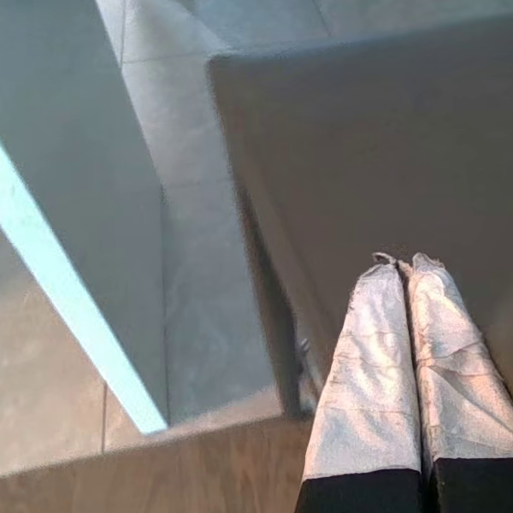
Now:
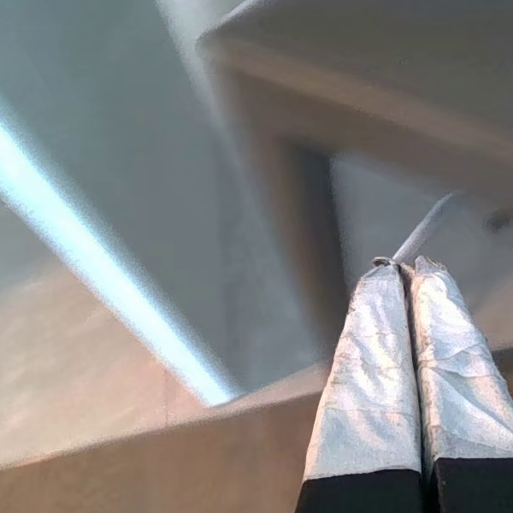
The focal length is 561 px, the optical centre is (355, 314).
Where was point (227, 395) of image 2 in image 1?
[158, 424]
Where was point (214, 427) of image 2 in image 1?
[145, 454]
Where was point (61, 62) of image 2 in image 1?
[37, 105]
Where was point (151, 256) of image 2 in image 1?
[100, 281]
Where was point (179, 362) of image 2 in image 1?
[118, 384]
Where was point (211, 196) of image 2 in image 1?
[154, 240]
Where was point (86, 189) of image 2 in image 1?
[51, 213]
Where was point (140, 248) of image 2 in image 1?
[91, 272]
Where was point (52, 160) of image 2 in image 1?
[26, 183]
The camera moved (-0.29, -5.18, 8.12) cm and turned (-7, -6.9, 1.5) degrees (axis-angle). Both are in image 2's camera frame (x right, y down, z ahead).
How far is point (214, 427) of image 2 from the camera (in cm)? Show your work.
Match in image 1: (145, 454)
Lens distortion: small
Corrected for the turn = (145, 454) rotated by (7, 6.9, -1.5) degrees = (225, 384)
Parallax in y = 384 − 427 = -43 px
Pixels from centre = 384 − 314 = 70 px
Depth = (focal length × move down − pixels from centre × move ahead) / parallax = (561 × (-5.18) − 70 × 8.12) / (-43) = (-2905.98 − 568.4) / (-43) = -3474.38 / (-43) = 80.8 cm
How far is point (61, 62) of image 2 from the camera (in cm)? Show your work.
Match in image 1: (37, 105)
Lens distortion: too large to triangulate
Estimated depth ≈ 47.7 cm
